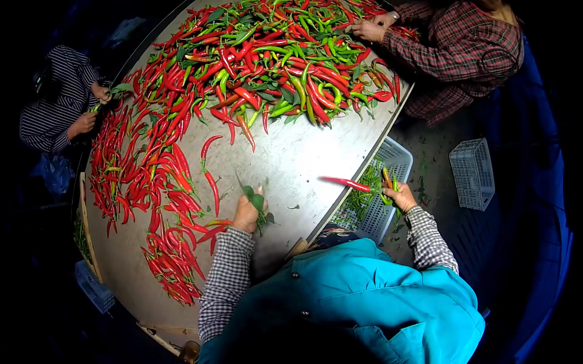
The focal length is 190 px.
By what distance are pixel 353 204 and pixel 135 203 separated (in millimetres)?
1263

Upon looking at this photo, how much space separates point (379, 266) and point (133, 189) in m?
0.792

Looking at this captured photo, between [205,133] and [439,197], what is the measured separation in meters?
1.829

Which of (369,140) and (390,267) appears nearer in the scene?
(390,267)

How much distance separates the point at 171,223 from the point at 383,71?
3.132 feet

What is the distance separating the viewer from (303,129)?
1.820 feet

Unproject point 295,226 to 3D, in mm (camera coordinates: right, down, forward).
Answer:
(7, 130, 562)

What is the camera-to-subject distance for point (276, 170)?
22.06 inches

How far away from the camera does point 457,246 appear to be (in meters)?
1.429

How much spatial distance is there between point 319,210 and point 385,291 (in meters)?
0.377

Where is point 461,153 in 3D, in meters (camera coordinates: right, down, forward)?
(1.506, -0.274, 1.146)

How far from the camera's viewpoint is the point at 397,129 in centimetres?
133.8

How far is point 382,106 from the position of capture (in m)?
0.537

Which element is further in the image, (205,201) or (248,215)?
(205,201)

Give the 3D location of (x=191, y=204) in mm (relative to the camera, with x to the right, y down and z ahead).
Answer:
(-331, 65, 544)

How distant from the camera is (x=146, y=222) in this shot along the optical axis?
1.820 feet

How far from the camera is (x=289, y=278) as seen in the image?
27.6cm

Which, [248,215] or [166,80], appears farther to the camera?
[166,80]

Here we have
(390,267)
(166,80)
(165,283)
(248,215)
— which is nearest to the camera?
(390,267)

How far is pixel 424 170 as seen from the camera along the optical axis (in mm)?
1328

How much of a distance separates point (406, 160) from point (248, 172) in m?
0.962

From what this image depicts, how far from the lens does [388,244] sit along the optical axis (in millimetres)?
1297

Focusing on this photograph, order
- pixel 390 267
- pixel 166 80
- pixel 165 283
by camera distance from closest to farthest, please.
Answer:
pixel 390 267
pixel 166 80
pixel 165 283
